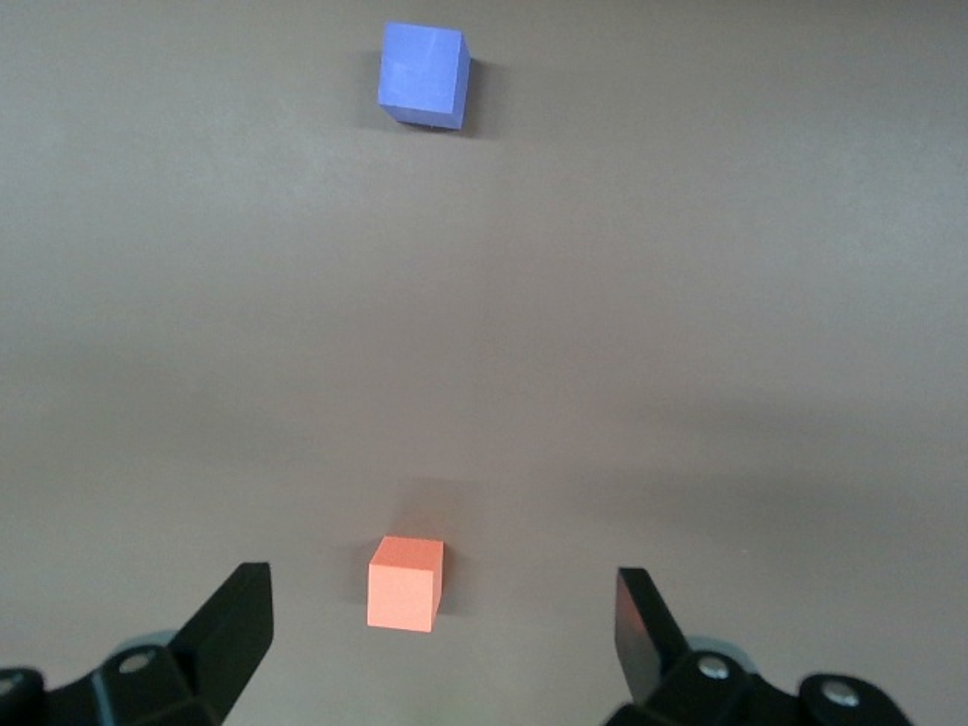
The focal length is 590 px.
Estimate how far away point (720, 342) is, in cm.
52.9
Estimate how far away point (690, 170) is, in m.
0.503
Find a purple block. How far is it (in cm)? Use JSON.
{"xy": [422, 76], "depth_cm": 44.6}
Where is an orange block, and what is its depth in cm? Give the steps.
Location: (407, 581)
Opposite edges: (401, 629), (408, 537)
Size in the image = √((408 - 401)² + (629 - 537)²) = 92 px
Actual size ≈ 8.5 cm
Distance from the camera = focal length · actual size / size in the image = 590 · 8.5 / 92 = 54.5 cm
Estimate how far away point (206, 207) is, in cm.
53.8
